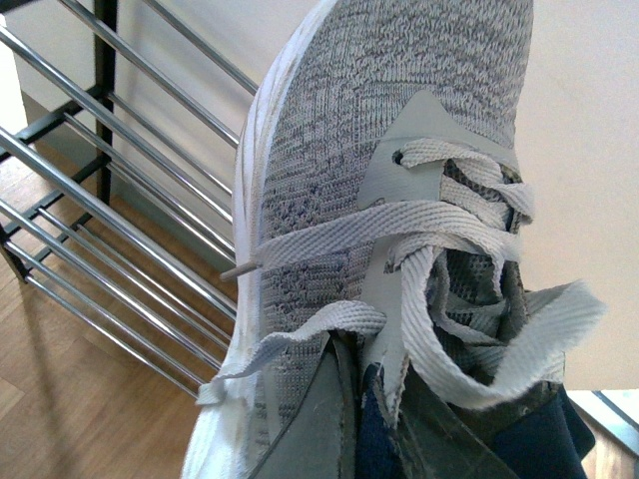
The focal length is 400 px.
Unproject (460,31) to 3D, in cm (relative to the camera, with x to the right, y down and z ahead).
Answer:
(4.1, -6.2, 11.5)

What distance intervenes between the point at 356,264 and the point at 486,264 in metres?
0.03

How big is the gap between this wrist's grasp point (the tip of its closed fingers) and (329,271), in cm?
1.6

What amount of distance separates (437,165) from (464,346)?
43 millimetres

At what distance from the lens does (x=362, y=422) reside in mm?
73

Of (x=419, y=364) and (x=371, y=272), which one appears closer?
(x=419, y=364)

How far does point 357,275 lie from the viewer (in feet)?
0.32

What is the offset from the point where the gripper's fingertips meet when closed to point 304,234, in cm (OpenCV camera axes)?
(-1.3, -2.4, 0.4)

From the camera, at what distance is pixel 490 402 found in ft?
0.24

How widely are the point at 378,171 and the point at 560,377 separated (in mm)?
64

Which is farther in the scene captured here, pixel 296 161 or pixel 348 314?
pixel 296 161

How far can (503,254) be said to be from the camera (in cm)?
9.0

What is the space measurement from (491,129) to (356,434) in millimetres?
87

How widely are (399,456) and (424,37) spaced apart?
0.359 feet

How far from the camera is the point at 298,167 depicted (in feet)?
0.38

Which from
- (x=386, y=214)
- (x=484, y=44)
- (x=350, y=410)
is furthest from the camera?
(x=484, y=44)

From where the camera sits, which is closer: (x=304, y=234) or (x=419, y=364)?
(x=419, y=364)

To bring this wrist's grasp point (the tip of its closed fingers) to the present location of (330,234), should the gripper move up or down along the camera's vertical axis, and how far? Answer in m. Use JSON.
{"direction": "up", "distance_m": 0.024}

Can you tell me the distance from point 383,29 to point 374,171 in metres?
0.05

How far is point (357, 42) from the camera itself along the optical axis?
0.12 m

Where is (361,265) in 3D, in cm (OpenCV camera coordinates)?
(1.0, 0.5, 9.7)

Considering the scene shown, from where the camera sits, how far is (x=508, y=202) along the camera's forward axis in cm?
9.9

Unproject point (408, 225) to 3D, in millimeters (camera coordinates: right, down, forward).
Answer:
(20, -4, 87)

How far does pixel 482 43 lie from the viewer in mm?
116

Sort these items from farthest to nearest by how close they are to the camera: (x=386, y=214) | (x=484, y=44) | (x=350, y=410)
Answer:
(x=484, y=44), (x=386, y=214), (x=350, y=410)

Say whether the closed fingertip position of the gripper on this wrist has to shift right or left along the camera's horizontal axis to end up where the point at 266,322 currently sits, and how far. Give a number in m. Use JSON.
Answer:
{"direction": "left", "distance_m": 0.025}

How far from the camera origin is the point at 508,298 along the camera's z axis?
0.09 meters
